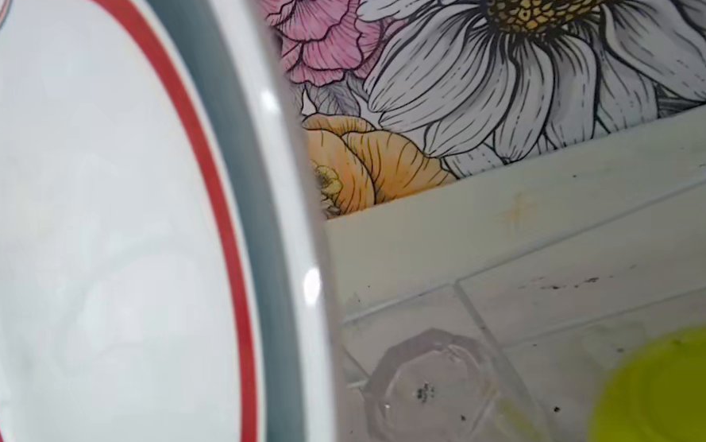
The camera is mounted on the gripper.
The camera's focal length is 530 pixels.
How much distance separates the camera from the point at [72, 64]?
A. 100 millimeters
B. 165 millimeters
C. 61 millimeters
A
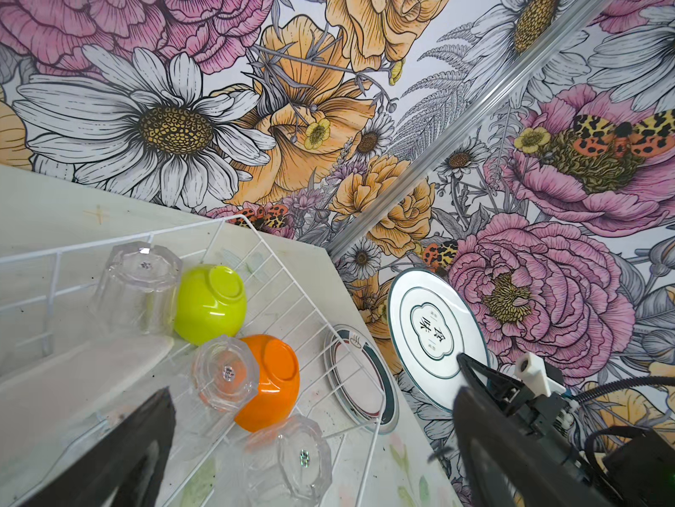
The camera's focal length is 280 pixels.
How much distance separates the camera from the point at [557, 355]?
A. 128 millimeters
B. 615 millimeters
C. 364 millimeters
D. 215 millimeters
B
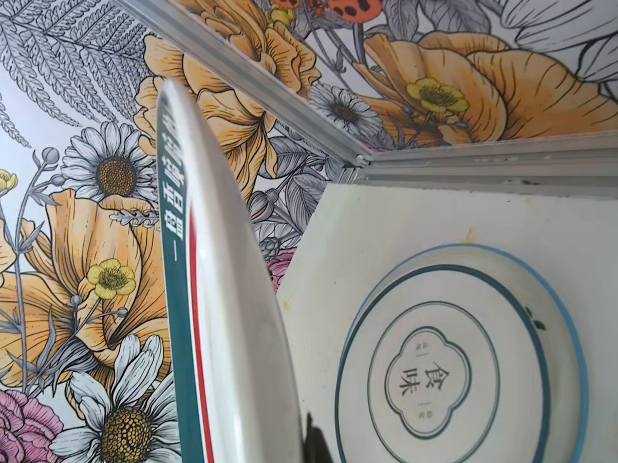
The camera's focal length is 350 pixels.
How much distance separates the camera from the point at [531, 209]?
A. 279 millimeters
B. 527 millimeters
A
